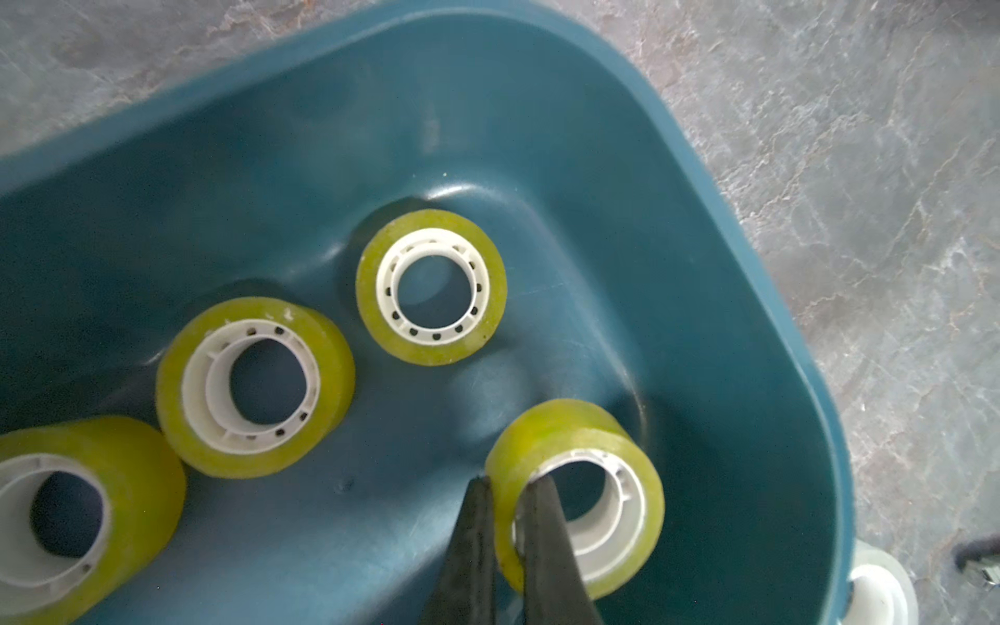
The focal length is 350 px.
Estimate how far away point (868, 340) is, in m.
0.173
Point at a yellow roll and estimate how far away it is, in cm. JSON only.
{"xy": [418, 235], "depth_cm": 11.5}
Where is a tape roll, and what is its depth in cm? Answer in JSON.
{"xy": [227, 446], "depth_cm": 9.9}
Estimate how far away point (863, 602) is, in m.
0.148
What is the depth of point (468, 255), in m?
0.120
